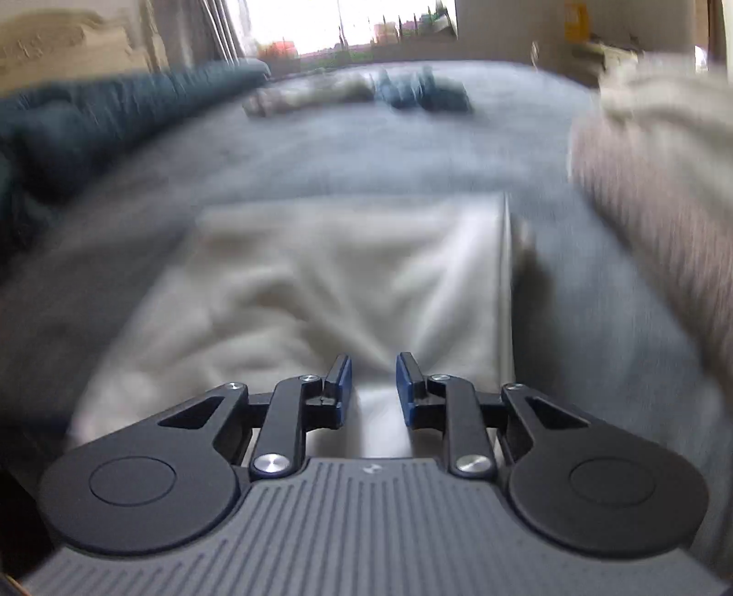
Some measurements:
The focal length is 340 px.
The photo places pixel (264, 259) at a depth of 22.5 cm.
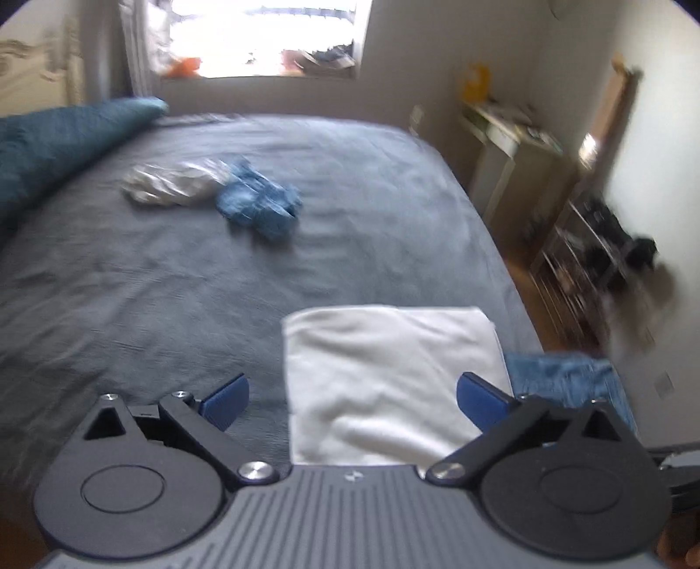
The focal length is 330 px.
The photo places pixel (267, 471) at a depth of 6.4 cm.
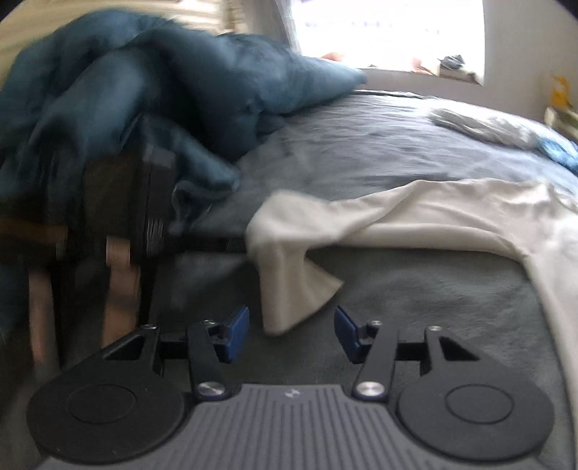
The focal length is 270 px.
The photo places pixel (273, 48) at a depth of 56.1 cm.
